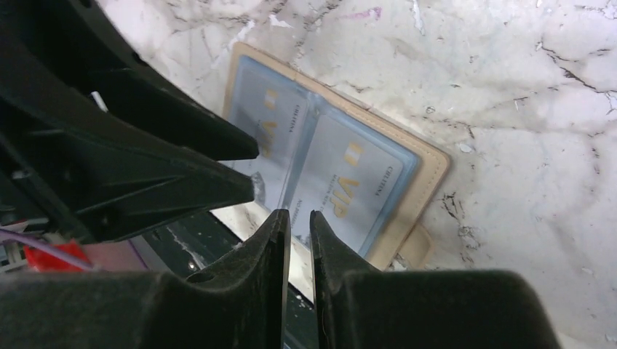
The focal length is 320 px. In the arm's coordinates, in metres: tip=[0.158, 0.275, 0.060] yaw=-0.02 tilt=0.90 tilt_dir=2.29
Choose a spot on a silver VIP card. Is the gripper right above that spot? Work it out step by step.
Silver VIP card: at (350, 174)
Where the gripper would land: (353, 192)
Gap right in the image ≈ -0.002 m
Gap up in the image ≈ 0.010 m
Image right, in the arm's axes = (cos(yaw), sin(yaw)) = (cos(-0.02), sin(-0.02)) = (1.000, -0.020)
Image up, in the arm's axes = (-sin(yaw), cos(yaw)) = (0.020, 1.000)
Move = gap right * image right + gap up * image up = -0.002 * (1.000, -0.020) + 0.010 * (0.020, 1.000) = (-0.002, 0.010) m
Goal = tip + move = (0.158, 0.275) + (-0.002, 0.010) = (0.156, 0.285) m
Length of the move = sqrt((-0.002)^2 + 0.010^2) = 0.010 m
Lined up (within 0.02 m)? 0.010 < 0.02, so yes
